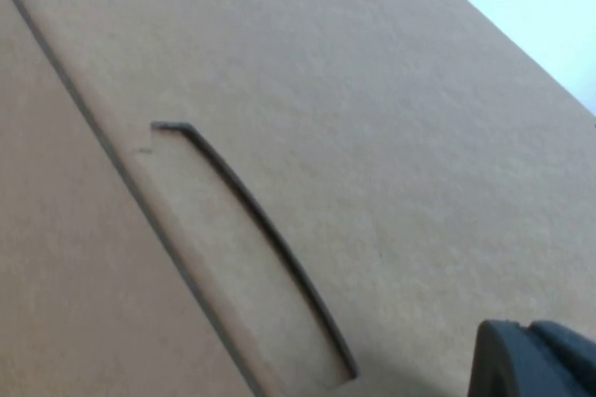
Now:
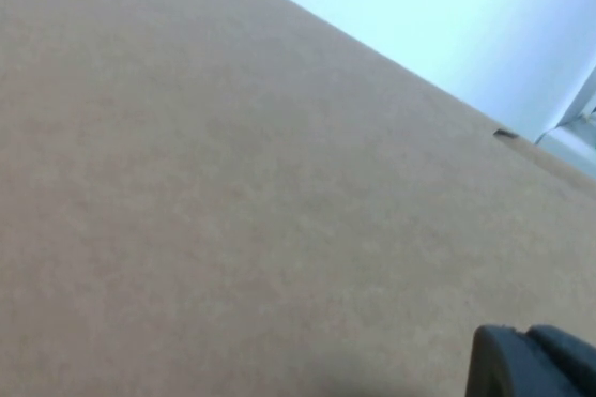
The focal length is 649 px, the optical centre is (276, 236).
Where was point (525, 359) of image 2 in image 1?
on the gripper
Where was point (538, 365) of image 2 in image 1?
on the gripper
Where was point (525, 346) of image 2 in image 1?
on the gripper
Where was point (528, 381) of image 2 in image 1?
on the gripper
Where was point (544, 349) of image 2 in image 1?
on the gripper
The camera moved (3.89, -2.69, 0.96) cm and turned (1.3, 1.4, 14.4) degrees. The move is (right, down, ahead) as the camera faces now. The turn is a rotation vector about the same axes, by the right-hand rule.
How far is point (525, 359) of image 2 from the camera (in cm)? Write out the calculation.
Match in image 1: it moves with the camera, so can't triangulate
Depth by eye ≈ 10.0 cm
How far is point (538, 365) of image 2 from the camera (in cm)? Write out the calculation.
Match in image 1: it moves with the camera, so can't triangulate
Depth by eye ≈ 9.8 cm
